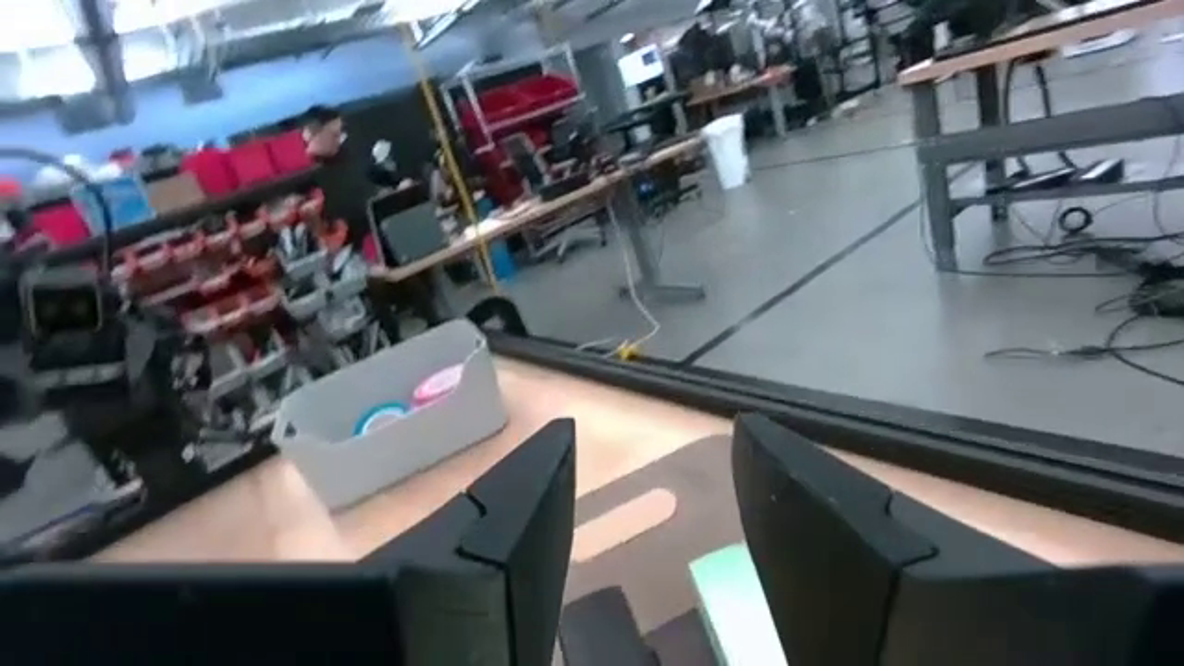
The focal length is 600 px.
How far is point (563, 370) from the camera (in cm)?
62.8
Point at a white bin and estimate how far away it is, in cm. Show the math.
Location: (352, 465)
Opposite edges: (293, 461), (492, 366)
Span in the image = √((492 − 293)² + (461 − 366)²) = 221 px
Physical span ≈ 17.8 cm
Distance = focal length × physical span ÷ span in the image = 600 × 17.8 ÷ 221 = 48.3 cm
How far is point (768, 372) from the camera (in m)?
2.24
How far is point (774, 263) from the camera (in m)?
3.30
